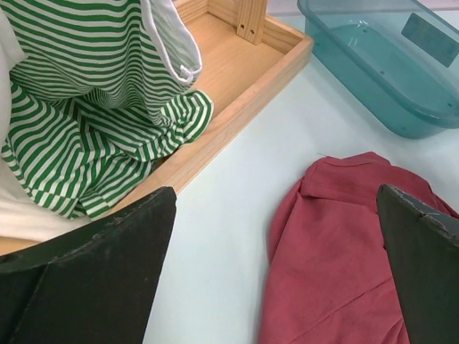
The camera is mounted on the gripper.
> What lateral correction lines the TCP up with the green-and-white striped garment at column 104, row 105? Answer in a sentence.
The left/right displacement of the green-and-white striped garment at column 104, row 105 relative to the tool tip is 17.5cm to the left.
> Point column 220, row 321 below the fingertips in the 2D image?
Yes.
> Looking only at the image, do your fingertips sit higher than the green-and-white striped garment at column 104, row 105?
No.
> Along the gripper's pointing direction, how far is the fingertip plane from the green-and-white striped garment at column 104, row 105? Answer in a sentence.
Projected onto the approach axis, the distance from the fingertips to the green-and-white striped garment at column 104, row 105 comes to 18.0cm.
